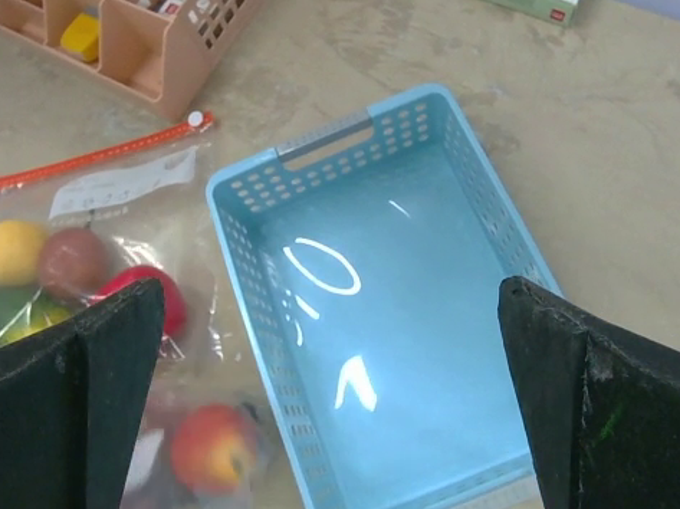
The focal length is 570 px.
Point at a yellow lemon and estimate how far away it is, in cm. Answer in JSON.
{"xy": [13, 242], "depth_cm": 49.7}
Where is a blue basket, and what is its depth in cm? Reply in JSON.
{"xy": [371, 250], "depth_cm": 49.6}
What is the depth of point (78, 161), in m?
0.58
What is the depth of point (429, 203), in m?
0.50
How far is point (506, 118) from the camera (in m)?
0.52
